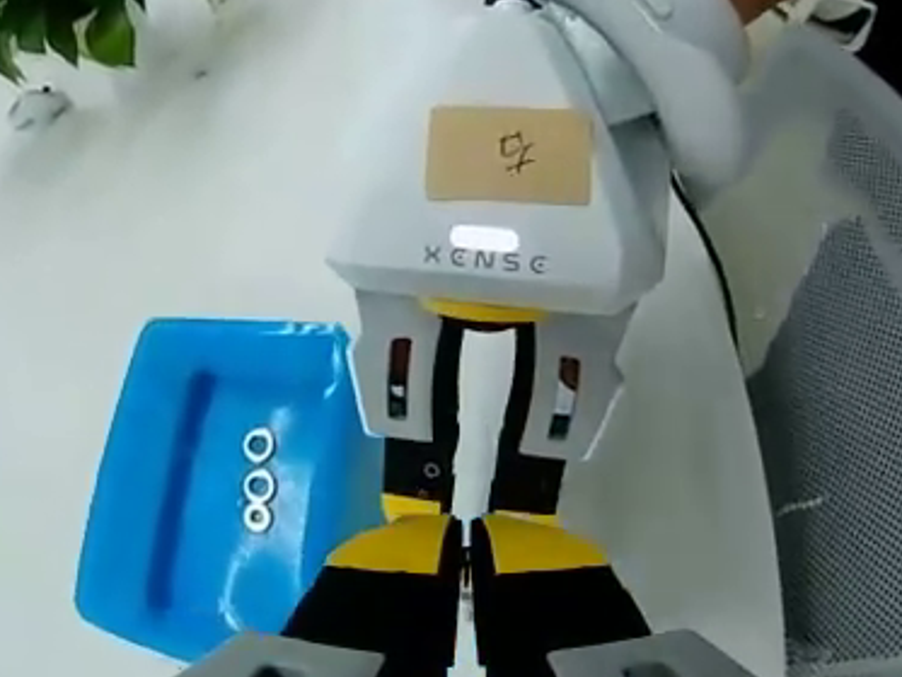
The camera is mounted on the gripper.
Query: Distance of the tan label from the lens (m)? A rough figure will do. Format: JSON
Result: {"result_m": 0.08}
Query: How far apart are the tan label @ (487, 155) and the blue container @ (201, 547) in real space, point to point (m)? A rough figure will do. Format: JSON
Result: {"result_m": 0.25}
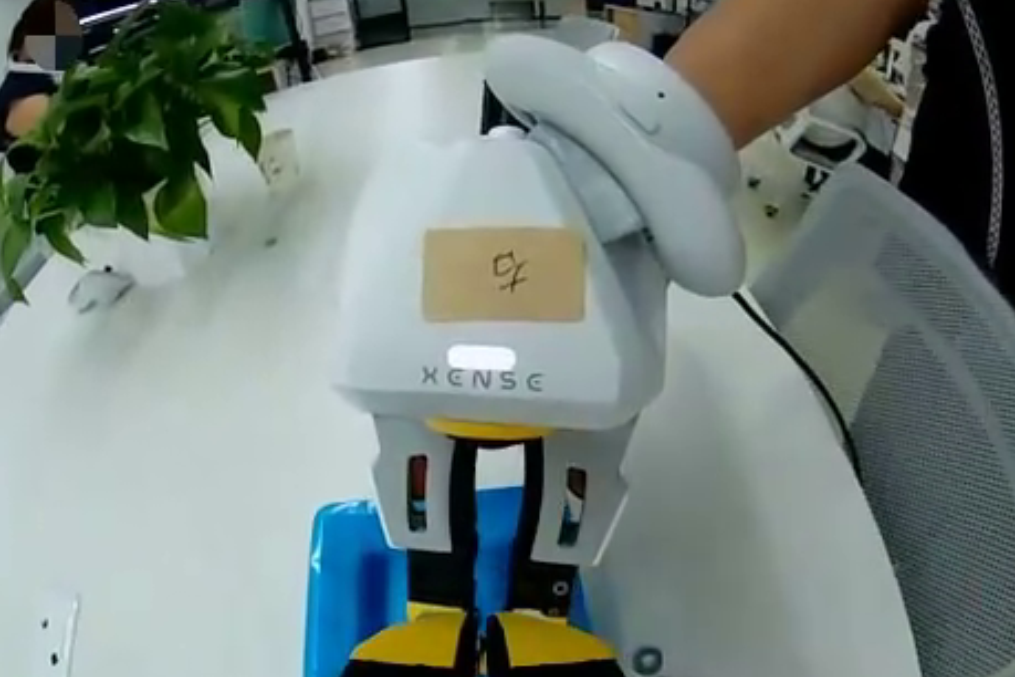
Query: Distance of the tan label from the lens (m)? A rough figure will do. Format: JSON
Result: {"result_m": 0.07}
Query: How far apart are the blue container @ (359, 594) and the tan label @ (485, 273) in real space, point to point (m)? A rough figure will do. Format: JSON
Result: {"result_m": 0.21}
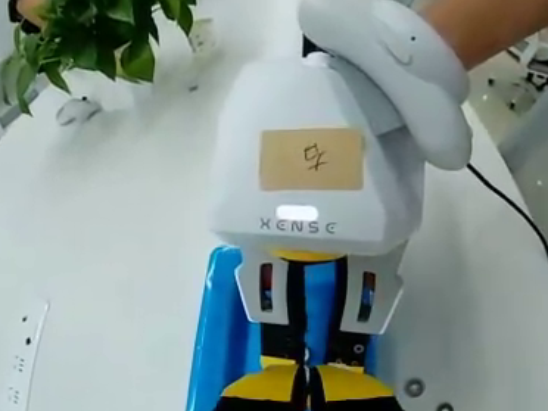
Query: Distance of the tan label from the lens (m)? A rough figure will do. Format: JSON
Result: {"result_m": 0.08}
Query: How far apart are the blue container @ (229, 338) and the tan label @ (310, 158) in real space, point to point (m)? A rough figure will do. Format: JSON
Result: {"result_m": 0.21}
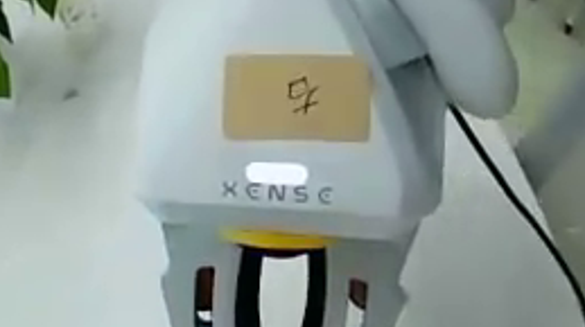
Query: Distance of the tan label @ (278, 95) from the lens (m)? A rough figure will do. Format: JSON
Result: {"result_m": 0.08}
